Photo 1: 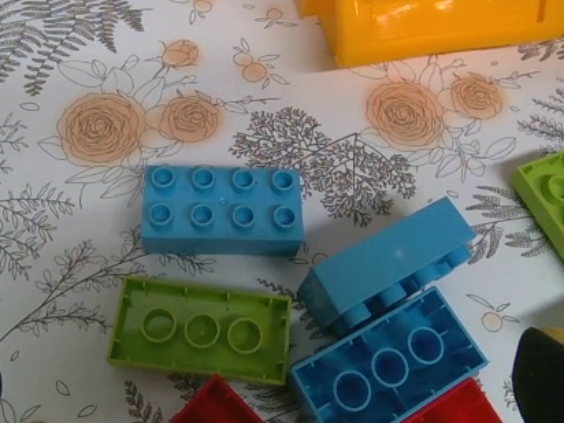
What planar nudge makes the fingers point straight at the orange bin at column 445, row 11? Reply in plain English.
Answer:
Adjust 9.1 cm to the right and 2.6 cm up.
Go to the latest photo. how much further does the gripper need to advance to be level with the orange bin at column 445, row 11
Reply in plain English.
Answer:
The orange bin at column 445, row 11: 18.4 cm.
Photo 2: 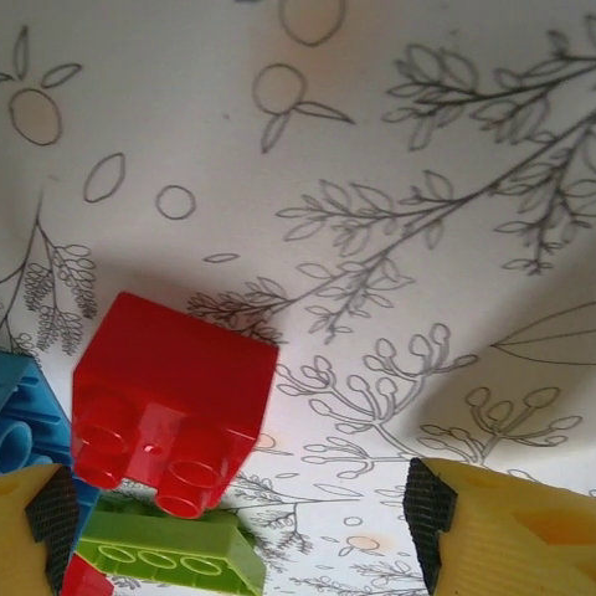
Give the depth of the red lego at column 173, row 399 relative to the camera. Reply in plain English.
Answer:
Looks like 7.7 cm.
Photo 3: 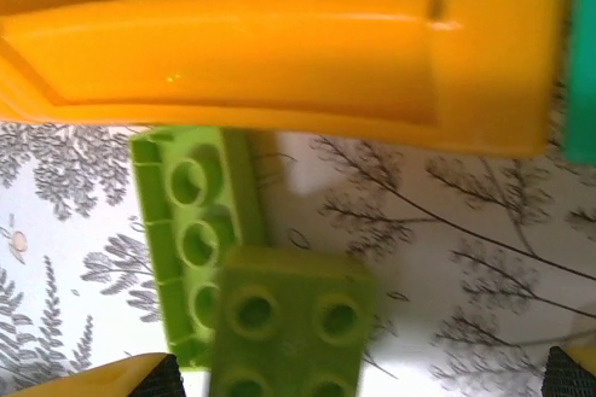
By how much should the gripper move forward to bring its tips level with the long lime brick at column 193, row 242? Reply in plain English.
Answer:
3.7 cm in the pointing direction.
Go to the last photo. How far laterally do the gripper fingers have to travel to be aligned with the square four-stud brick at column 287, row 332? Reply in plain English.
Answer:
Looks like 1.5 cm to the left.
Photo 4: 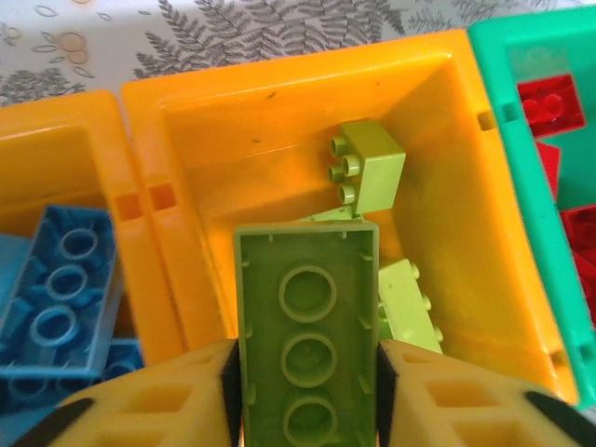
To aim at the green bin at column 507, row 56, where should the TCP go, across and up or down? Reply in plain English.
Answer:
I'd say 7.4 cm to the right and 7.0 cm up.
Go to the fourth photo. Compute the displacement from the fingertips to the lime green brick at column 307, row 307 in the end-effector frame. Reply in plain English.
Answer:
0.0 cm to the left, 1.4 cm up and 0.2 cm forward, gripper frame.
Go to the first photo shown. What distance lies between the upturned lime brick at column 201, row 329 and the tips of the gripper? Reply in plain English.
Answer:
Around 10.9 cm, I'd say.
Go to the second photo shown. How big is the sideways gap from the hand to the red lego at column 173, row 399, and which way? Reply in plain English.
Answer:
Something like 1.1 cm to the left.
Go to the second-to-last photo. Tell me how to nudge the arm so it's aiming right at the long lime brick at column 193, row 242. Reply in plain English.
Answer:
Needs 4.4 cm to the left and 0.8 cm up to point at the long lime brick at column 193, row 242.
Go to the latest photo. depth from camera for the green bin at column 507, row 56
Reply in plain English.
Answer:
The green bin at column 507, row 56 sits about 13.2 cm away.
